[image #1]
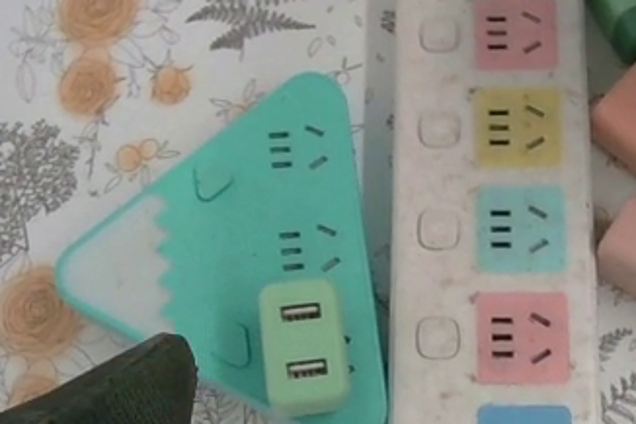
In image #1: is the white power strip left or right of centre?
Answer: right
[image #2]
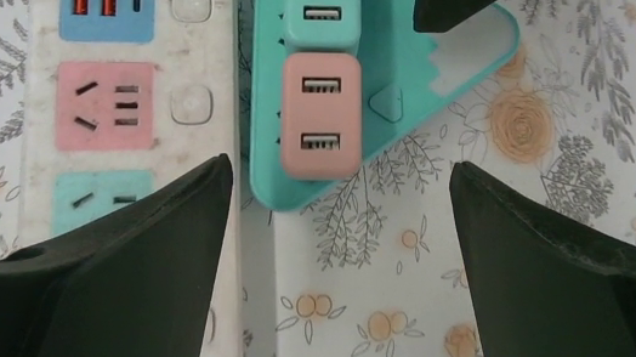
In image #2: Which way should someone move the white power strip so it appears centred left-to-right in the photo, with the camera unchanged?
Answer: right
